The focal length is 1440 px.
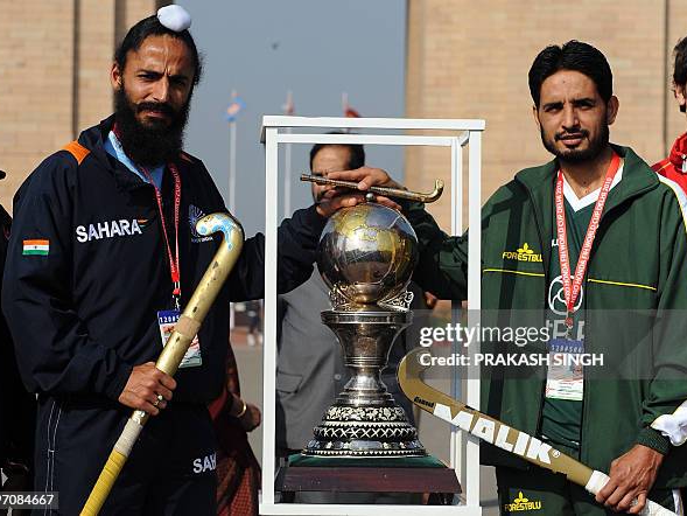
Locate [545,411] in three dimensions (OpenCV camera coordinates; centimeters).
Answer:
(59, 44, 417)

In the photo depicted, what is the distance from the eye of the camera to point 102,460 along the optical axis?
4.00 metres

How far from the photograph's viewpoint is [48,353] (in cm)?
394

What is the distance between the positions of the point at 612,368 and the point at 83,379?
4.93 feet

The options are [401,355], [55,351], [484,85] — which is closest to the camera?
[55,351]

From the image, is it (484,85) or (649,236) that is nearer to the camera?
(649,236)

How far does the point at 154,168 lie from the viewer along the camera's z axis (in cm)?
425

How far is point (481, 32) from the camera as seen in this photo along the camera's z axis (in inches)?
708

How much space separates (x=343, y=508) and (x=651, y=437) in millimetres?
889

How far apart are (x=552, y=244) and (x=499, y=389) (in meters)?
0.45

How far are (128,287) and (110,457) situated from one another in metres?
0.49

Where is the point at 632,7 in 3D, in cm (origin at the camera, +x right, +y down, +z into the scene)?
(357, -308, 1772)

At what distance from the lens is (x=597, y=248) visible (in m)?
4.20

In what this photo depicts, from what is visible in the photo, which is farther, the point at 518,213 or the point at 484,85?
the point at 484,85

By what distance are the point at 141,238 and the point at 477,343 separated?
1.00 meters

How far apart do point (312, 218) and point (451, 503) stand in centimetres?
97

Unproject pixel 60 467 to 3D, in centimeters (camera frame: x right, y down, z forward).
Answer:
(-79, 58, 401)

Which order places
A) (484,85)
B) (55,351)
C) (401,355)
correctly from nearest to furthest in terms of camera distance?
1. (55,351)
2. (401,355)
3. (484,85)

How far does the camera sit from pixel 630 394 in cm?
415

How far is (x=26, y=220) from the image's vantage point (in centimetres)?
401

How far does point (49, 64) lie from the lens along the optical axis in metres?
18.1

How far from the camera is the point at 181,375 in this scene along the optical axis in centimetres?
407
